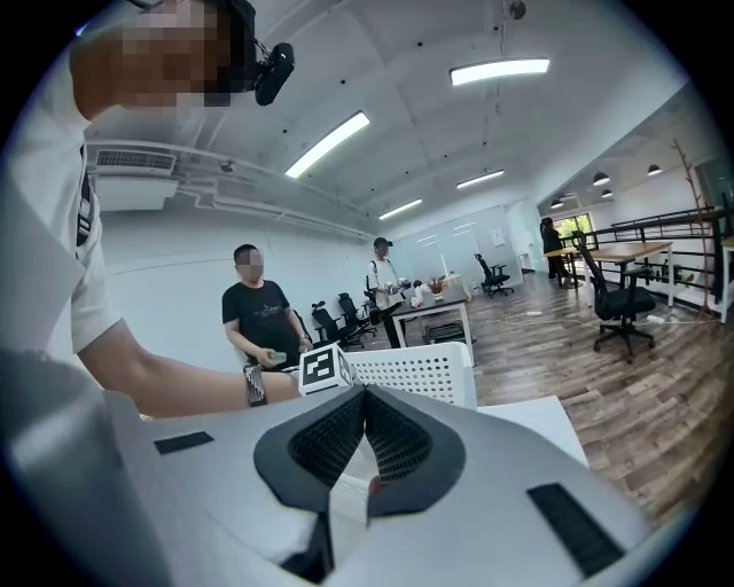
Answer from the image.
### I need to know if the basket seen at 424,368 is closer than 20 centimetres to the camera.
no

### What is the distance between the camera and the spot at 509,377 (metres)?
Around 1.218 metres.

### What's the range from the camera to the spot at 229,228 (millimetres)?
Maybe 2192 millimetres.

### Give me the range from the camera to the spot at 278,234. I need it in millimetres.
Close to 2951 millimetres.

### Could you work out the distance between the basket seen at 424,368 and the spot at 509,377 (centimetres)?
Just about 161.6 centimetres.

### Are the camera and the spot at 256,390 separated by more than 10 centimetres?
yes

